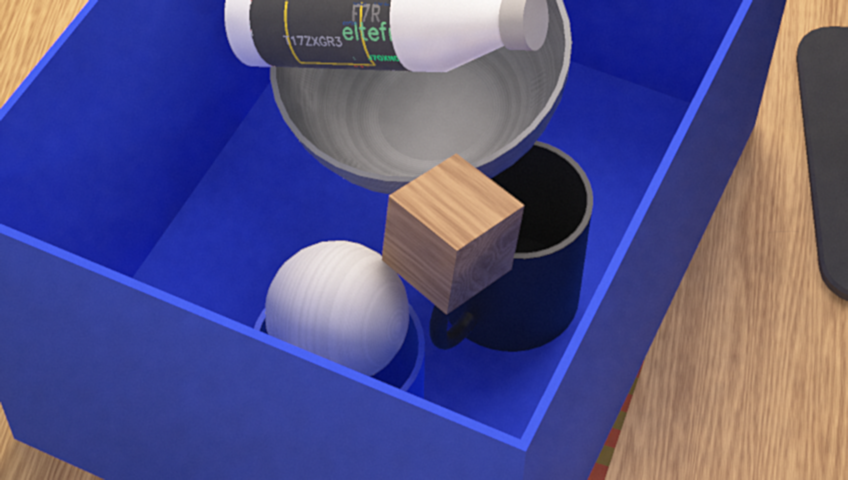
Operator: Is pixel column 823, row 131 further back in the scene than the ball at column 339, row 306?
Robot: Yes.
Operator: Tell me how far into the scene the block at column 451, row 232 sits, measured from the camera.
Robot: About 813 millimetres.
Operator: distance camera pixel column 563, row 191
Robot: About 988 millimetres.
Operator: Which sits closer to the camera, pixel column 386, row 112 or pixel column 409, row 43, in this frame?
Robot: Pixel column 409, row 43.
